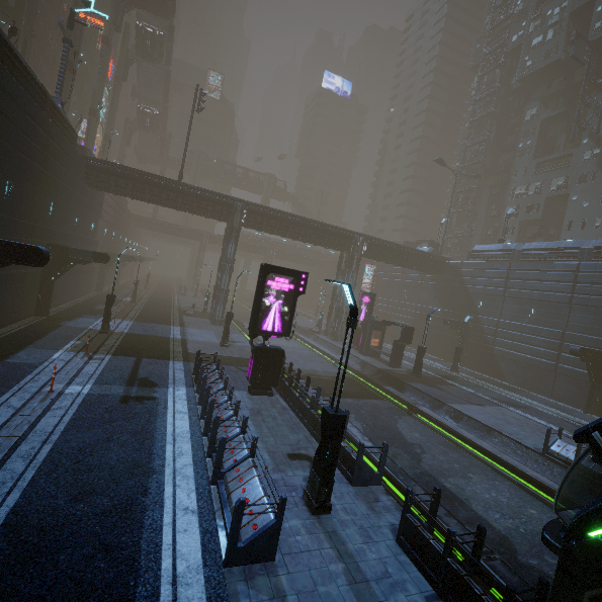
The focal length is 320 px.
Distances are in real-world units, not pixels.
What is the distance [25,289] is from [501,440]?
2831 cm

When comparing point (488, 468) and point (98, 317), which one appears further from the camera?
point (98, 317)

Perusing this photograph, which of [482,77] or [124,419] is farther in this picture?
[482,77]

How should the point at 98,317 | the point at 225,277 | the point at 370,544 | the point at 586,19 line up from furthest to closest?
the point at 586,19 → the point at 225,277 → the point at 98,317 → the point at 370,544

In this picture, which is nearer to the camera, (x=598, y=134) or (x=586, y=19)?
(x=598, y=134)

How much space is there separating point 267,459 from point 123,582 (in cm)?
489

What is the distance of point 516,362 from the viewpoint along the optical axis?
31.3 metres

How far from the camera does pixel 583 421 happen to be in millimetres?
22611

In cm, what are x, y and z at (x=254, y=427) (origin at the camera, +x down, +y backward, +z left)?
(458, -1188, 170)

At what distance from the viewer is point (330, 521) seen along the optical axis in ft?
25.8

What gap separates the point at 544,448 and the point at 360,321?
65.6 feet

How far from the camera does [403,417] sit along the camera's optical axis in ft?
63.7

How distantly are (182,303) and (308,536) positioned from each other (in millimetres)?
39925

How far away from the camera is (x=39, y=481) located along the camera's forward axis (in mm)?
7253

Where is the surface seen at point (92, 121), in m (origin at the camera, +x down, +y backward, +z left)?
(-22.63, -40.04, 26.29)

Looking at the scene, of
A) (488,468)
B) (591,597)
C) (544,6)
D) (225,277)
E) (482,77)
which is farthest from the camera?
(482,77)

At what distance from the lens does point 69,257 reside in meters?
21.5

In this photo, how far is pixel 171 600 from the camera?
5.33 meters

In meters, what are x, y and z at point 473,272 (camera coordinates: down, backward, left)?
(-3.29, -37.00, -19.58)

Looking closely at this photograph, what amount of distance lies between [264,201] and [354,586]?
7676cm

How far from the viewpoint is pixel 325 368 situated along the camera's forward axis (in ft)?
90.1

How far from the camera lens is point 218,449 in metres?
8.16

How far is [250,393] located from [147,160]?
74.1m
